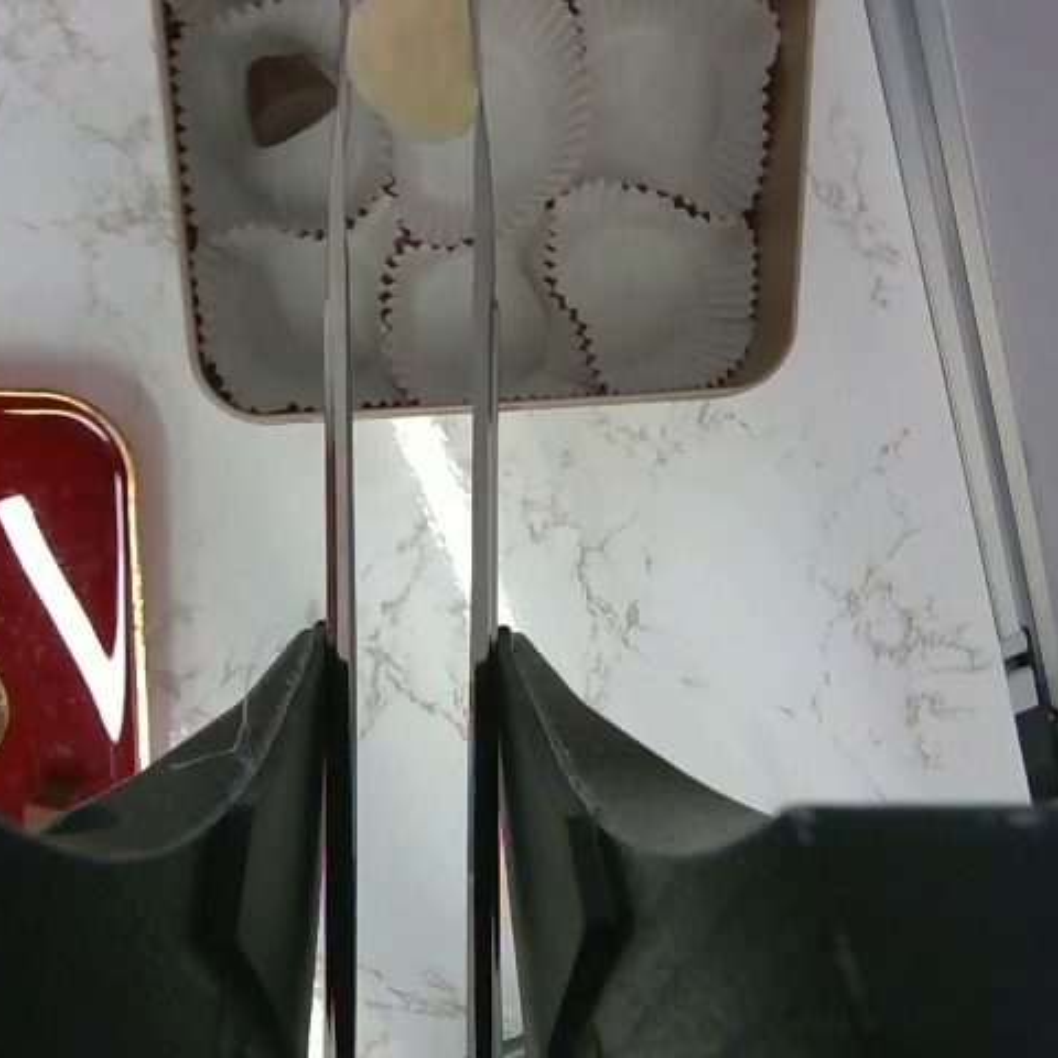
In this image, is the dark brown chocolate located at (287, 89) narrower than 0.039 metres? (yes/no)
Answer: yes
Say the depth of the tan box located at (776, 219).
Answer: 27 centimetres
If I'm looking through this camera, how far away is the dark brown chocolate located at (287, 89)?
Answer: 26 centimetres
